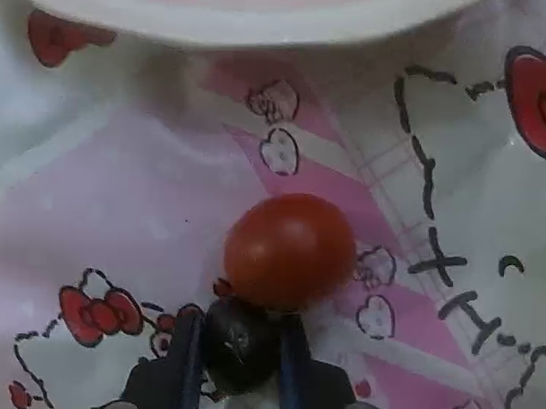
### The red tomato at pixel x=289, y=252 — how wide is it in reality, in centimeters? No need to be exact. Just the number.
3

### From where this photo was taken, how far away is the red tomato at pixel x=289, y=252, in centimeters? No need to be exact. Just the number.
10

